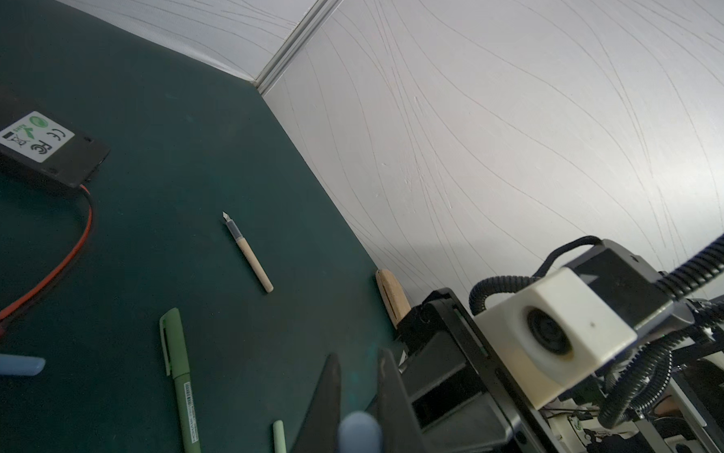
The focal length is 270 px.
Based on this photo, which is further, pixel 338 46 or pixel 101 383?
pixel 338 46

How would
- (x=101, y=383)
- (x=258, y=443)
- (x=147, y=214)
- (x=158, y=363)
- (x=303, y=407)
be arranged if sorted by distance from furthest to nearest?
(x=303, y=407) → (x=147, y=214) → (x=258, y=443) → (x=158, y=363) → (x=101, y=383)

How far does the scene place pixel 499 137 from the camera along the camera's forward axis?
62.4 cm

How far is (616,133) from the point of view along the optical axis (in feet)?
1.845

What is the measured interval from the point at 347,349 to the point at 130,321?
297 mm

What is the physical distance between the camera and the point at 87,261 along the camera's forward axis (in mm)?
234

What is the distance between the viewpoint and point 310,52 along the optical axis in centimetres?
72.1

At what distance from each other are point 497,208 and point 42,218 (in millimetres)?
727

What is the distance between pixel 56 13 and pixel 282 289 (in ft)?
1.506

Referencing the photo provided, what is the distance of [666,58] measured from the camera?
522mm

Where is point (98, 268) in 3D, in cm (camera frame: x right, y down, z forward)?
(-23.6, 3.5, 23.8)

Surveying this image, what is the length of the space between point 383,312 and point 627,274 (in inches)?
20.37

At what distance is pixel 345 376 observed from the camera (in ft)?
1.351

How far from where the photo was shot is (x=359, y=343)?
0.481m

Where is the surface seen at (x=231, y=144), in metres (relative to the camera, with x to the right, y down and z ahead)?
(-0.244, -0.144, 0.496)

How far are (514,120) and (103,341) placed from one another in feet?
2.427

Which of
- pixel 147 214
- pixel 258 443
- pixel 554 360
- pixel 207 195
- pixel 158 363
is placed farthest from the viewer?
pixel 207 195

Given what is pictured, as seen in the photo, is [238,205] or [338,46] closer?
[238,205]

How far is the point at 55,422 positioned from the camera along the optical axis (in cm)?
17.7

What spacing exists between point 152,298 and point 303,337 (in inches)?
7.55

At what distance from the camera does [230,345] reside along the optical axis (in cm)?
29.8

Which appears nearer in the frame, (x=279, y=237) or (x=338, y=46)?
(x=279, y=237)

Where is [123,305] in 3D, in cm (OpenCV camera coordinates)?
(-21.3, 6.6, 23.9)
